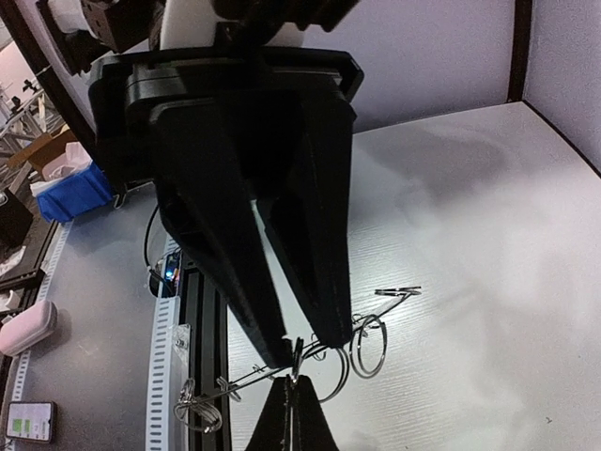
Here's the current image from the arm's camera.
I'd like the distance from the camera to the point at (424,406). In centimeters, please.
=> 29.8 centimeters from the camera.
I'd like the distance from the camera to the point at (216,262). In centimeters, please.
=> Estimated at 11.2 centimeters.
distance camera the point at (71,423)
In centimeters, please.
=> The point at (71,423) sits about 36.5 centimeters away.
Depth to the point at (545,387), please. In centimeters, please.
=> 25.8 centimeters.
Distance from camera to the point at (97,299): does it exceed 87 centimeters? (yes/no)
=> no
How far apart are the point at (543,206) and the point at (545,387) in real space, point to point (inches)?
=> About 11.3 inches apart.
